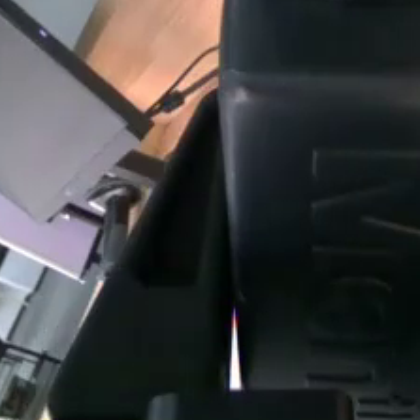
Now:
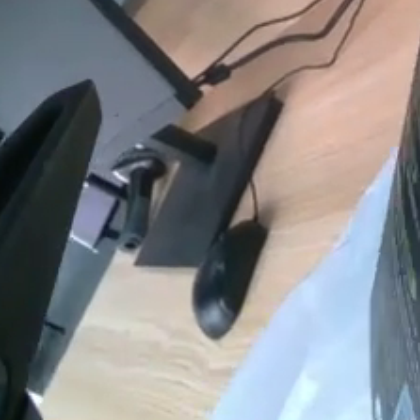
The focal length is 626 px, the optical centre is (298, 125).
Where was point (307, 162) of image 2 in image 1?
hidden
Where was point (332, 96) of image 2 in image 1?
hidden
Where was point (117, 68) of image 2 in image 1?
[70, 107]
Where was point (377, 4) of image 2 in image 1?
hidden
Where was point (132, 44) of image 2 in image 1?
[79, 83]
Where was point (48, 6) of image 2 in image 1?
out of view
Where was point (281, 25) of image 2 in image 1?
hidden
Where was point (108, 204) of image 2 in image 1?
[91, 234]
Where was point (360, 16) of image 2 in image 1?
hidden
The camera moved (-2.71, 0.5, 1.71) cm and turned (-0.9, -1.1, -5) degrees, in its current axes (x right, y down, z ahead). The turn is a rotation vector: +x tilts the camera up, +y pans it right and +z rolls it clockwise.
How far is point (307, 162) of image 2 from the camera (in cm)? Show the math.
In image 1: hidden, so can't triangulate
Estimated depth ≈ 45.0 cm
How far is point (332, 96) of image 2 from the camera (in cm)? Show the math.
In image 1: hidden, so can't triangulate
Estimated depth ≈ 46.8 cm
